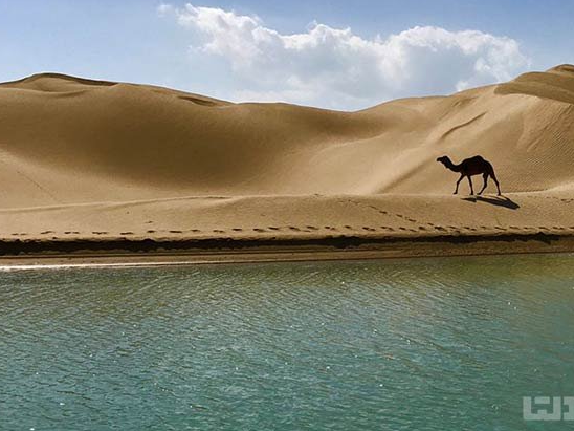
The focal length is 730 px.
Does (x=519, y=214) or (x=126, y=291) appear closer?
(x=126, y=291)

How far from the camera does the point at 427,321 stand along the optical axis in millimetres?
12286

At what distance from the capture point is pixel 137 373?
940cm

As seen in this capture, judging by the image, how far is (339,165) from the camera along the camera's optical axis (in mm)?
46573

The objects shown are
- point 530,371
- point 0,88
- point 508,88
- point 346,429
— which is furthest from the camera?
point 0,88

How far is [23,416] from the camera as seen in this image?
7.82 m

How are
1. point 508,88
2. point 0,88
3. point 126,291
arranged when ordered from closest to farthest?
point 126,291
point 508,88
point 0,88

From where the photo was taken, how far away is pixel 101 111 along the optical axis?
5205 centimetres

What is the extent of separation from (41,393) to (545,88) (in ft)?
145

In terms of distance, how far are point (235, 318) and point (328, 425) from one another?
5.24m

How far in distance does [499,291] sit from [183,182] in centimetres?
3147

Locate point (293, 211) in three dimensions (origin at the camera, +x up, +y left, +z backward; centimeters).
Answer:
(15, -23, -2572)

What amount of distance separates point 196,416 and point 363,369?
101 inches

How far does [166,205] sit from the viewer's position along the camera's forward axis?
1047 inches

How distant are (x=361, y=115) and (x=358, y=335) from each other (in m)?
47.9

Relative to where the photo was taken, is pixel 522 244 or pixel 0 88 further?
pixel 0 88

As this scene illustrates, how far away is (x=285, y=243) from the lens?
22274 millimetres

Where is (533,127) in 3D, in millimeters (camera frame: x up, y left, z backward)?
(4634, -12958, -39372)

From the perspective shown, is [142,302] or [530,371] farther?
[142,302]

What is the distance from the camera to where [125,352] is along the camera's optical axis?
1039 centimetres

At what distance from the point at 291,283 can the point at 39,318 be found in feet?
19.8

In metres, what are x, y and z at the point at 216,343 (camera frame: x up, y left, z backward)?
(-1.90, 1.05, -10.82)

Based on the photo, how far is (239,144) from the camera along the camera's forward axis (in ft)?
167
